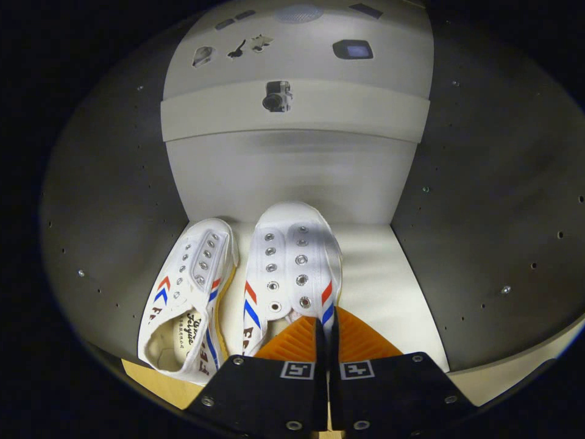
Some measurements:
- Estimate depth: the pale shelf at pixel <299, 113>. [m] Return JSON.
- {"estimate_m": 0.200}
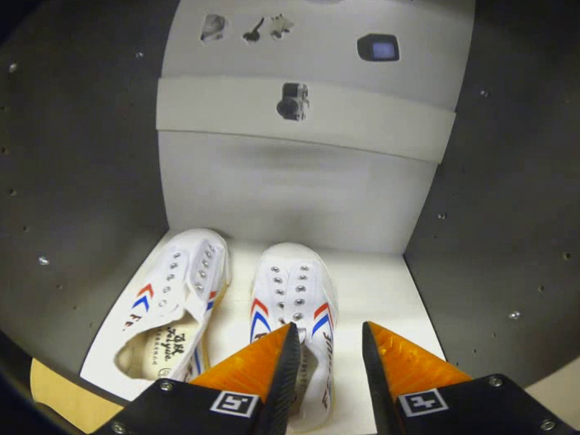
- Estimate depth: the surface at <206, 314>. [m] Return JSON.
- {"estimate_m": 0.189}
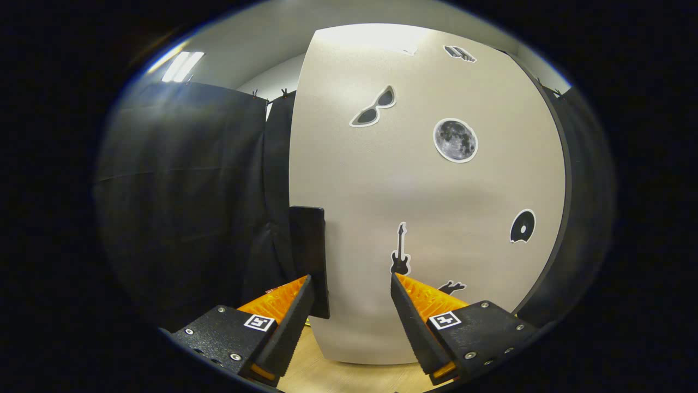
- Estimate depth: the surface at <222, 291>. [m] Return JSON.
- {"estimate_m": 0.655}
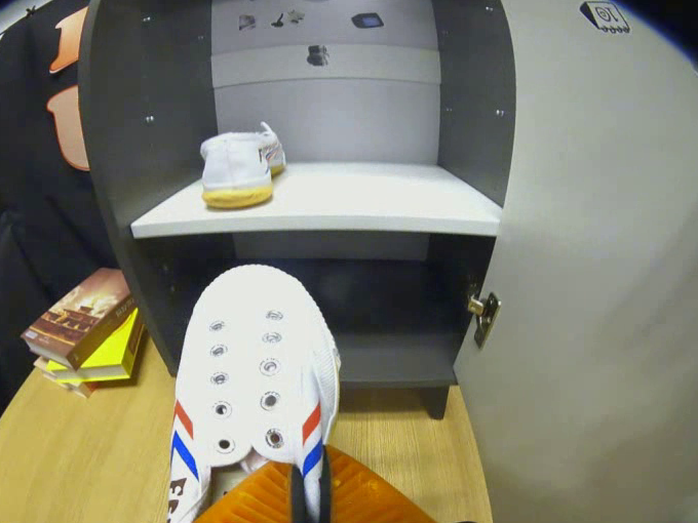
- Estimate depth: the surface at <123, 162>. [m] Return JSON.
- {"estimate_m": 0.258}
